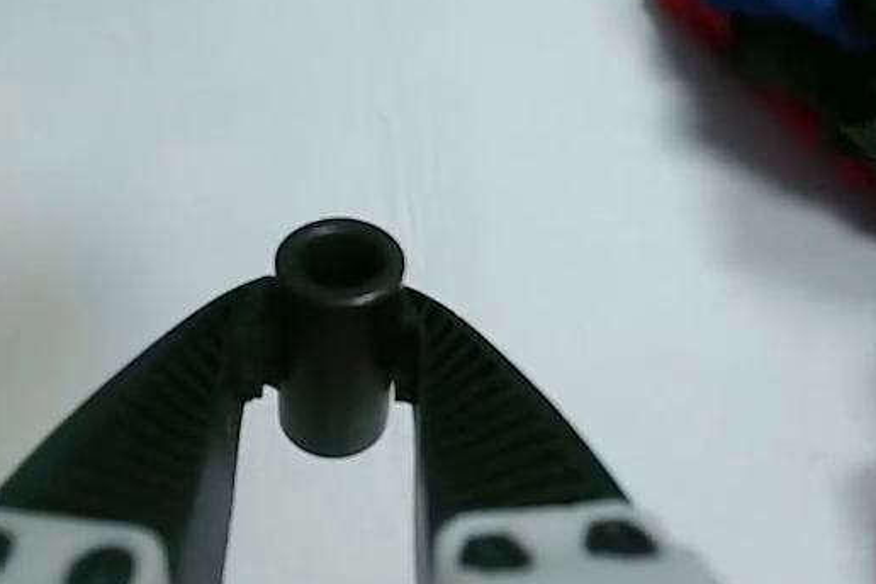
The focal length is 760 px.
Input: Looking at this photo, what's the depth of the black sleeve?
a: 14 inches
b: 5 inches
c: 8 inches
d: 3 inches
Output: b
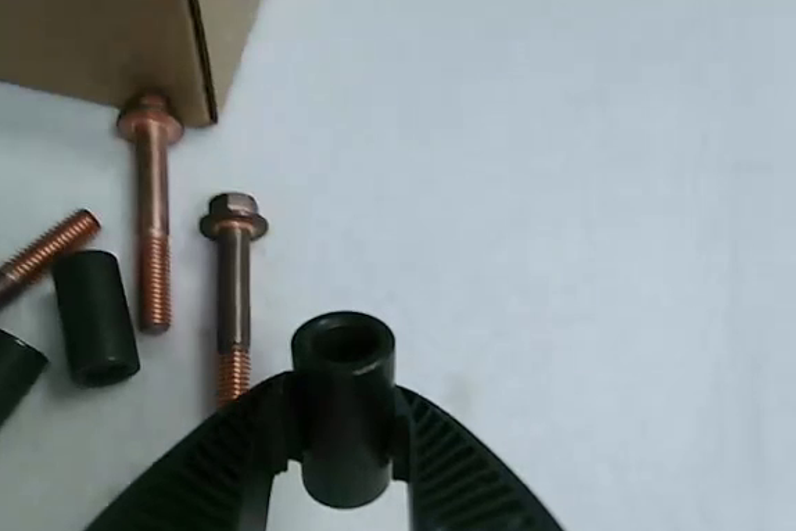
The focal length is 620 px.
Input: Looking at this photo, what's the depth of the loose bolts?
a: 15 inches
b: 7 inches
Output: b
